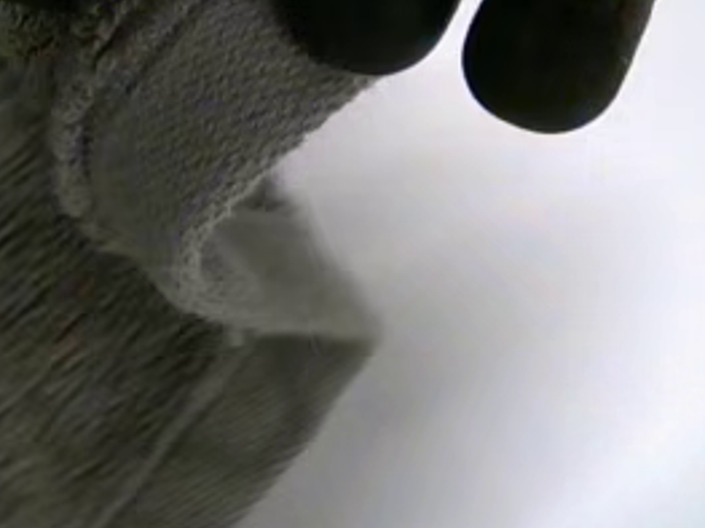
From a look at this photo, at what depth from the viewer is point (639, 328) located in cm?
23.6

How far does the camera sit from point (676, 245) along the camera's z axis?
10.33 inches

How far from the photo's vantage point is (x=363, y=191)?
22.4cm

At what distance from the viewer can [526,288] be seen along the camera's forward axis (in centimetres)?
22.8

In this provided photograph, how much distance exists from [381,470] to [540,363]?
0.154 feet

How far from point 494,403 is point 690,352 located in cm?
5.7

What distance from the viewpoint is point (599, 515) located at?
200 millimetres

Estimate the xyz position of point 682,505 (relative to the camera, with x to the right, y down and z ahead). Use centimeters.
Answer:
(6.0, 4.4, 21.1)

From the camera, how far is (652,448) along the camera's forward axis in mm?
216

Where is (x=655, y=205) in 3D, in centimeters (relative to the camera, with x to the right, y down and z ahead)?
(7.3, -1.5, 27.0)

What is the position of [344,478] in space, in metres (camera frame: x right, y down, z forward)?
(-0.002, 0.035, 0.181)

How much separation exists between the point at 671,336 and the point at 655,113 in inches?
3.42

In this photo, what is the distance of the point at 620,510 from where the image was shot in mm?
203

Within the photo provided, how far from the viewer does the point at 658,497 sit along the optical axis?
8.21 inches

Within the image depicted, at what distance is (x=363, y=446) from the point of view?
0.186m
